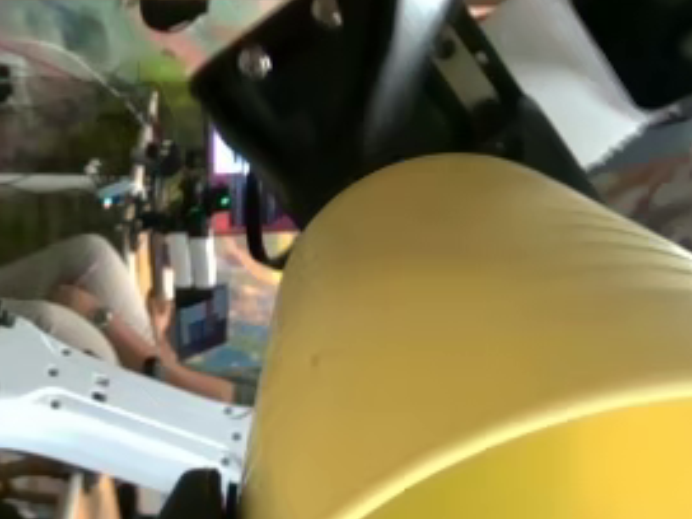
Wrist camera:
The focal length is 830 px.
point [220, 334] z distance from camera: 244.7 cm
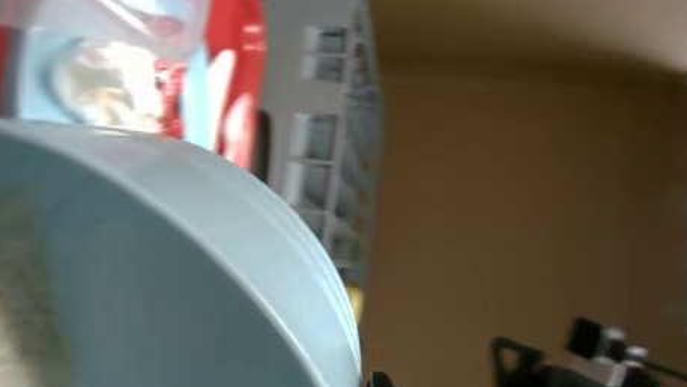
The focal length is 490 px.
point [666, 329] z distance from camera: 98.2 cm
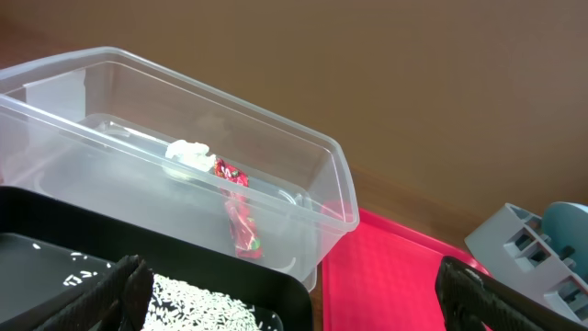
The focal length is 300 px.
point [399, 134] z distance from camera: 61.3 cm
